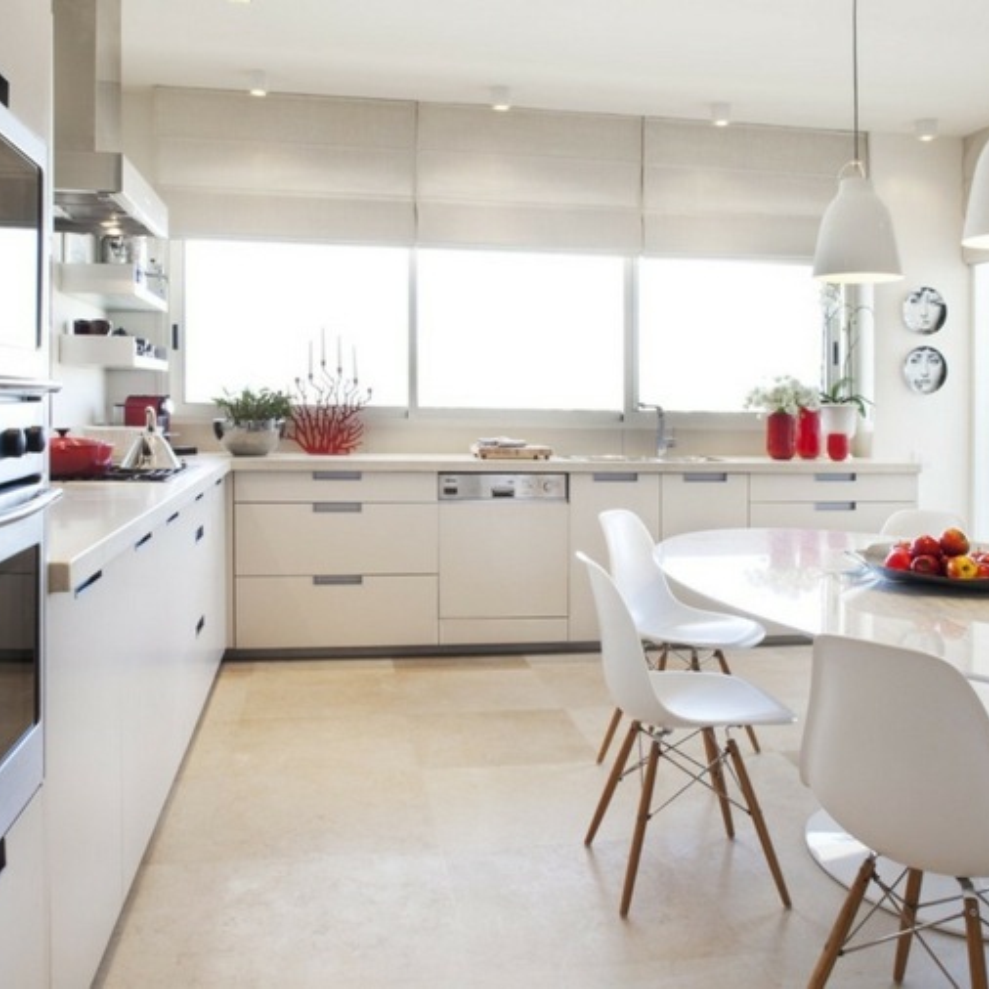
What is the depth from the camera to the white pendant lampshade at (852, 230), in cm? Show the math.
Edges: (858, 161), (858, 284)
True size parallel to the image plane ≈ 37.3 cm
Apparent size = 284 - 161 = 123 px
Focal length ≈ 1070 px
Distance from the camera = focal length × true size / apparent size = 1070 × 37.3 / 123 = 324.5 cm
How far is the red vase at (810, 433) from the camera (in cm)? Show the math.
Edges: (808, 407), (808, 459)
True size parallel to the image plane ≈ 27.0 cm
Apparent size = 459 - 407 = 52 px
Distance from the camera = focal length × true size / apparent size = 1070 × 27.0 / 52 = 555.6 cm
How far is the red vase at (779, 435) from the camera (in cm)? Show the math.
Edges: (781, 410), (781, 460)
True size parallel to the image plane ≈ 25.8 cm
Apparent size = 460 - 410 = 50 px
Distance from the camera = focal length × true size / apparent size = 1070 × 25.8 / 50 = 552.1 cm
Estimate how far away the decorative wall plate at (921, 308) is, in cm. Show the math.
Edges: (924, 286), (924, 335)
True size parallel to the image plane ≈ 27.0 cm
Apparent size = 335 - 286 = 49 px
Distance from the camera = focal length × true size / apparent size = 1070 × 27.0 / 49 = 589.6 cm
